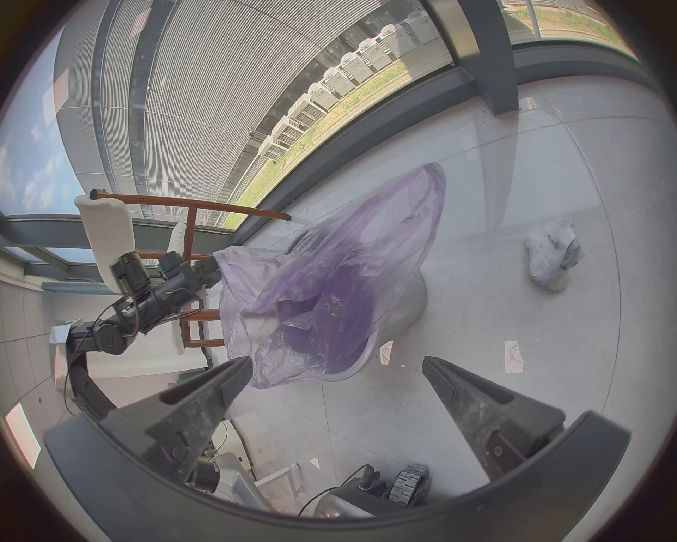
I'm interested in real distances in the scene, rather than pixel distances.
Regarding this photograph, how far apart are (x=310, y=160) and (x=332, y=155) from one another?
117 millimetres

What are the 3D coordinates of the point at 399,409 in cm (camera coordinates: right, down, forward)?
(15.9, 35.0, 38.6)

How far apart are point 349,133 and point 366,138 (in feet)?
0.219

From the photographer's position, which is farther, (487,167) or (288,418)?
(288,418)

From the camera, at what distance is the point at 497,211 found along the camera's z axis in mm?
267

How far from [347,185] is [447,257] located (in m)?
0.362

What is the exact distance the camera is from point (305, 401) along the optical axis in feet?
2.166

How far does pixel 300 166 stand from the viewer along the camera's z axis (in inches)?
24.82

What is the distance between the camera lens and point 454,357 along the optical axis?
0.319m

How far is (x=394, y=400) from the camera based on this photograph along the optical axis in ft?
1.307

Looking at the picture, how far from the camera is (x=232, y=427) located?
1.722 m

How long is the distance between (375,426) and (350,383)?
0.493 ft

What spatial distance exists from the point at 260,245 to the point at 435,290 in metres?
0.902

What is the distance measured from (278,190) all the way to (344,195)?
367 mm

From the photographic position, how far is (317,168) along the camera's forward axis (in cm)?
55.5

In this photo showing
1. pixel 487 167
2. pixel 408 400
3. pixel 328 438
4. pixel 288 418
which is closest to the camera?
pixel 487 167

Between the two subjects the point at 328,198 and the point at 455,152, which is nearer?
the point at 455,152

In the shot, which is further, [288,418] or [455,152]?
[288,418]

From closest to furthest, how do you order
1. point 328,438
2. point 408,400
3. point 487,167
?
point 487,167, point 408,400, point 328,438

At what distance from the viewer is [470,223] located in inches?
12.07

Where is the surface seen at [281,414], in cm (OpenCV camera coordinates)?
(-30.8, 78.0, 82.3)

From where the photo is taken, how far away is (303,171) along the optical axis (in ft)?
2.012

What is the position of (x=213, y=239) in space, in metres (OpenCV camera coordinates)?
(-0.821, -0.211, 1.067)
